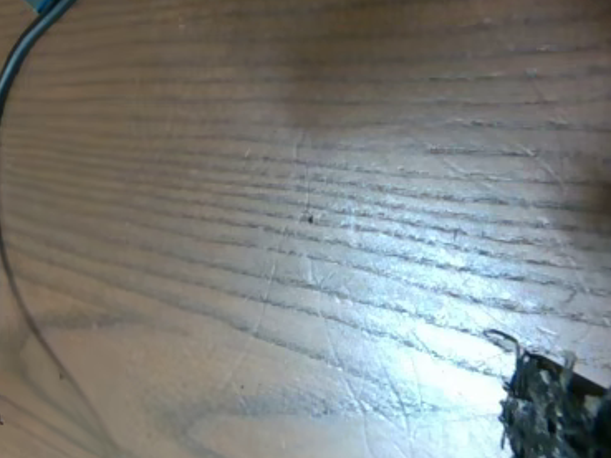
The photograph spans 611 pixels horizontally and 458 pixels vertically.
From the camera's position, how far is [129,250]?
0.178 m

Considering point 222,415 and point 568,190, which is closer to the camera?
point 568,190

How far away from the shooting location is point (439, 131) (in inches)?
4.87

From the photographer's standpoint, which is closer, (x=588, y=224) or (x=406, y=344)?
(x=588, y=224)

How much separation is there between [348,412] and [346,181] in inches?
2.85

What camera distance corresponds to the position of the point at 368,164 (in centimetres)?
13.3

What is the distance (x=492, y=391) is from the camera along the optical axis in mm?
143

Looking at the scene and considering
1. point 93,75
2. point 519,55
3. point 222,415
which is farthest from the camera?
point 222,415

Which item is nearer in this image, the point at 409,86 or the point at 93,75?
the point at 409,86

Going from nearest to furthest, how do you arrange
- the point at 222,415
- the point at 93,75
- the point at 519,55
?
1. the point at 519,55
2. the point at 93,75
3. the point at 222,415

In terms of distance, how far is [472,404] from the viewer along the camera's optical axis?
14.7 cm

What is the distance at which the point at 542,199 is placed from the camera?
0.121 metres

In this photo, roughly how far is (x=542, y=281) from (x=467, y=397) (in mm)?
39

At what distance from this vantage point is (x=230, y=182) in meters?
0.151

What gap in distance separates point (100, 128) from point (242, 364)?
89mm

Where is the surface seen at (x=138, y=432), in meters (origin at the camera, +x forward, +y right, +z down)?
(0.215, -0.069, 0.084)

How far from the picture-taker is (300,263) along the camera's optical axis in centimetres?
15.2

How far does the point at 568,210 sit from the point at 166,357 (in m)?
0.136

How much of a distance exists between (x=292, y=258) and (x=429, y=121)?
0.053 m

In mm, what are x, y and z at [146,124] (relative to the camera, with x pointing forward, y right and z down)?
(155, -47, -31)

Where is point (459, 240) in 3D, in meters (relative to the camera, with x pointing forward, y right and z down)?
(0.131, 0.035, 0.003)

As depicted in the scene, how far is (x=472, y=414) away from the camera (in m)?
0.148

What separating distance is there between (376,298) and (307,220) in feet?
0.090
